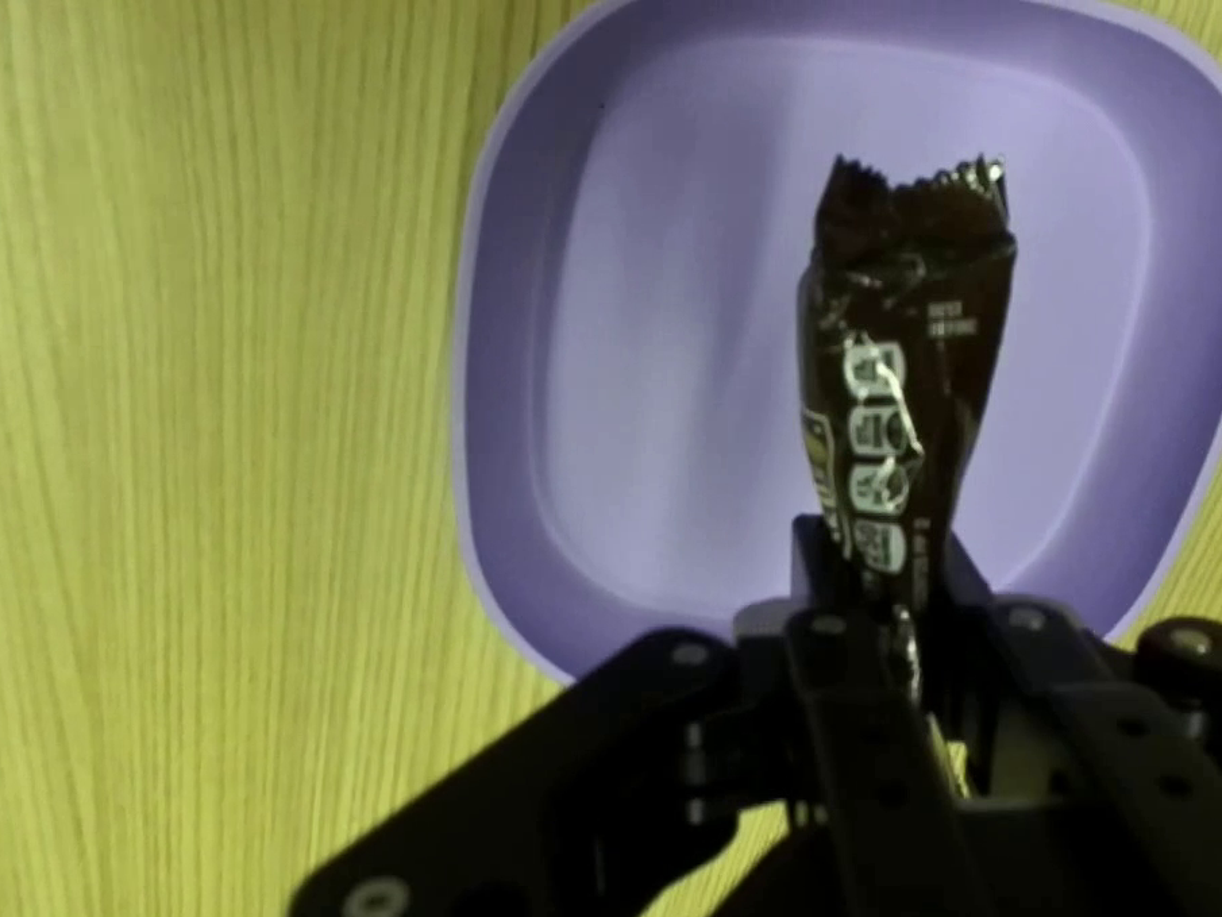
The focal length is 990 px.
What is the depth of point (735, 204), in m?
0.236
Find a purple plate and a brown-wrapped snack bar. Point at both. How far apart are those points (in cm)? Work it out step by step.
Purple plate: pixel (681, 116), depth ≈ 22.6 cm
Brown-wrapped snack bar: pixel (904, 288), depth ≈ 12.7 cm
Difference in the image plane ≈ 6.5 cm
Depth difference = 22.6 - 12.7 = 9.9 cm
Distance = √(difference in the image plane² + depth difference²) = √(6.5² + 9.9²) = 11.8 cm
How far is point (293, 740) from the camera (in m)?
0.292
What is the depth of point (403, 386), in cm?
24.9
